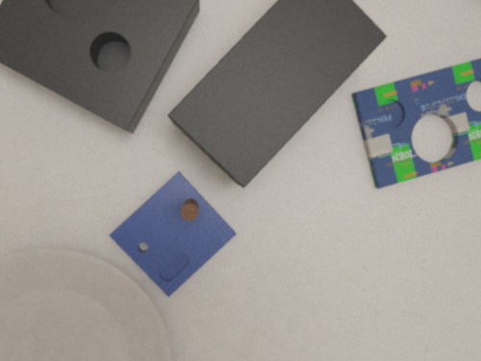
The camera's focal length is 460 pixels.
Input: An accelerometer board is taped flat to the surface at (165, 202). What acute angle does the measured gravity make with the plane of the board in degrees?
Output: 90
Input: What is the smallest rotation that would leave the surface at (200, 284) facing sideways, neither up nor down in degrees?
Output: 90
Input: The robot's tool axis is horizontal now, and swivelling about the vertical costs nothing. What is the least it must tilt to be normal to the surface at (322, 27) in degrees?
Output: 90
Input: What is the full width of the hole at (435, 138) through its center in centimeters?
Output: 4
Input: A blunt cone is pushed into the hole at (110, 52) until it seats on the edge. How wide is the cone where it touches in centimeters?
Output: 3
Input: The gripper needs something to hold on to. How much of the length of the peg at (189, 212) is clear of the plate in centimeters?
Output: 4
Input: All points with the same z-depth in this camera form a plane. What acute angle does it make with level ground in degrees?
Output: 6
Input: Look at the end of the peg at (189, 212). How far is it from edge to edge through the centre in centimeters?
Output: 1
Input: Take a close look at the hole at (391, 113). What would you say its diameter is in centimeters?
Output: 2
